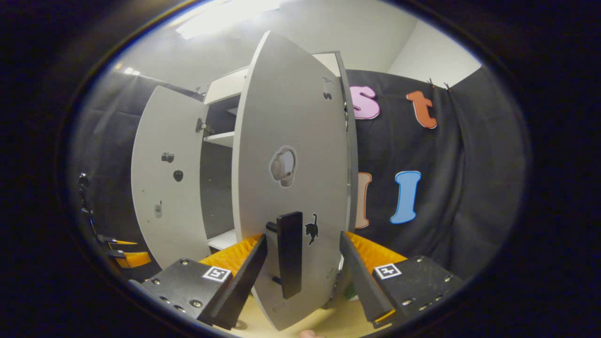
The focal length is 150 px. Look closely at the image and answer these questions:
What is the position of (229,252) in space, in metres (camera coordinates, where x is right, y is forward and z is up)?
(-0.060, 0.099, -0.076)

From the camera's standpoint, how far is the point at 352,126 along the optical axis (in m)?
0.320

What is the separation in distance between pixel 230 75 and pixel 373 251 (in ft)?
2.365

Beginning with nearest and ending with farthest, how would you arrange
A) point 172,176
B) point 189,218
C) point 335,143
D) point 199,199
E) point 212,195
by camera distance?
point 335,143 → point 172,176 → point 189,218 → point 199,199 → point 212,195

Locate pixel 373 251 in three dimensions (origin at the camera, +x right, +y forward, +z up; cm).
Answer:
(5.8, 9.7, -7.3)

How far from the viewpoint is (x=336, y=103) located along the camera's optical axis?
302 millimetres

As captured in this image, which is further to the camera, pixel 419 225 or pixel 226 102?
pixel 419 225

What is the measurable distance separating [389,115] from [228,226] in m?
0.993

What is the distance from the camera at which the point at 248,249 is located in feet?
0.358

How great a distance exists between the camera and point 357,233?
2.282 feet

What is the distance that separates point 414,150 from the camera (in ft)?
1.964

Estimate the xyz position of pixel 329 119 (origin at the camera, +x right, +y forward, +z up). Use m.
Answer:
(0.055, 0.273, 0.118)

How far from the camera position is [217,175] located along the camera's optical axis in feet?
1.824

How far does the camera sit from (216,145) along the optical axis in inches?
21.52

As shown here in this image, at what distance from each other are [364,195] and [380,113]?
47.9cm

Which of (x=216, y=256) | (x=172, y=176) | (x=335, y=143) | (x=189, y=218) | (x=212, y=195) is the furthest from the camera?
(x=212, y=195)

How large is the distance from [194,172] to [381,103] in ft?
2.976

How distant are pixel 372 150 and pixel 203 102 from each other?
0.792 metres

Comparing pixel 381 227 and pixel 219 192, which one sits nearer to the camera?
pixel 219 192

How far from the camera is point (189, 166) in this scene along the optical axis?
40.3 cm

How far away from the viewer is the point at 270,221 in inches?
6.30

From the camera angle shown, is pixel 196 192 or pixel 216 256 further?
pixel 196 192

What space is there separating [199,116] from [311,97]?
44.0cm
